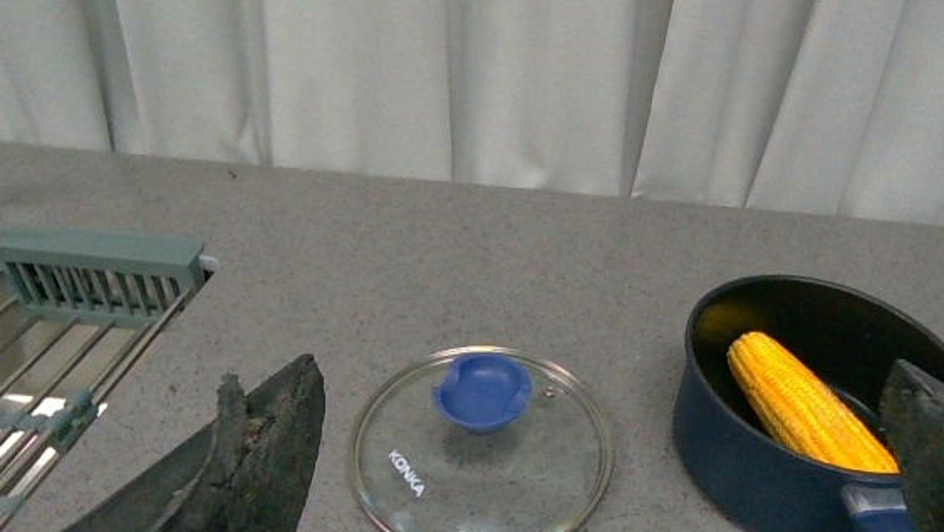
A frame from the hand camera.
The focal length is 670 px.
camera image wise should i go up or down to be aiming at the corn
Down.
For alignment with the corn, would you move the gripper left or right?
That's right.
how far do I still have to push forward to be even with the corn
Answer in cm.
Looks like 21.8 cm.
